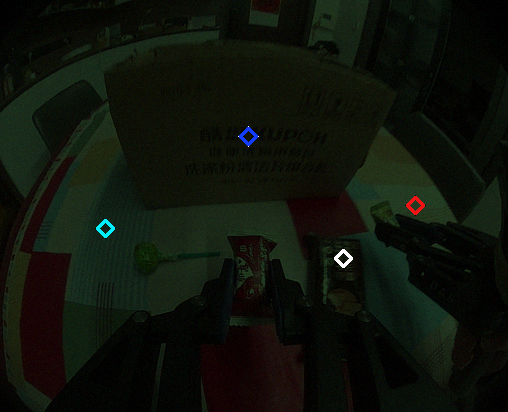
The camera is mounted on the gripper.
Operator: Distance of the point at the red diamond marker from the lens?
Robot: ~24.5 cm
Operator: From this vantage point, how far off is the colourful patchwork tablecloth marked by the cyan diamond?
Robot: ~16.9 cm
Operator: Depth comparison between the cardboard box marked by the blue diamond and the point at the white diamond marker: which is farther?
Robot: the point at the white diamond marker
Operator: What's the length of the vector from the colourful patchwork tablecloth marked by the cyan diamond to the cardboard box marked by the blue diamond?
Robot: ~17.6 cm
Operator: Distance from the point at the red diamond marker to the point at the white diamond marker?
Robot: ~21.9 cm
